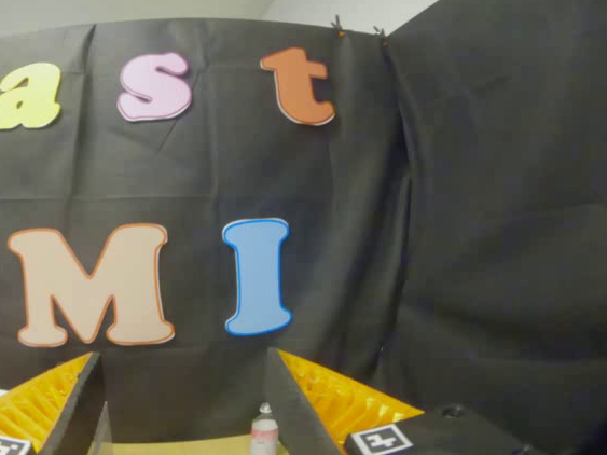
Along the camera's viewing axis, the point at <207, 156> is 0.776 metres out.
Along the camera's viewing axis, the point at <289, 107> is 0.871 metres out.
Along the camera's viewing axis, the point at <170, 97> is 0.762 metres out.
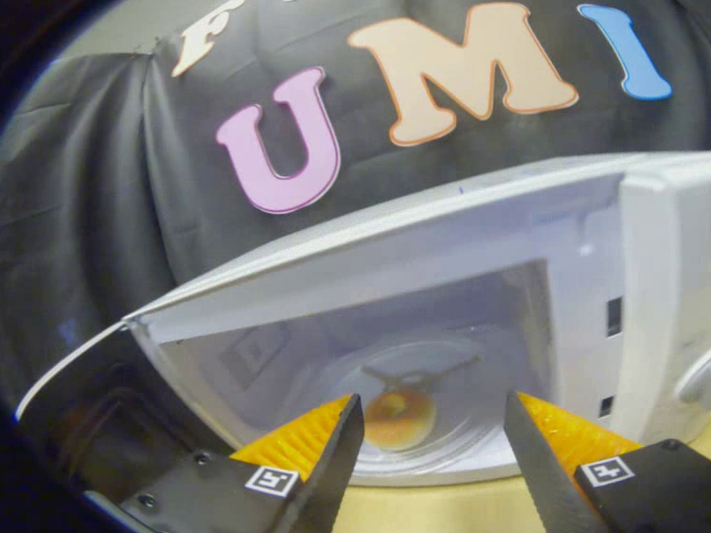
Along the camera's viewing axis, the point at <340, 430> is 0.108 metres out.
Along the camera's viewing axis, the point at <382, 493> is 0.215 metres out.
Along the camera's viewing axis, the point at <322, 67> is 0.474 metres out.
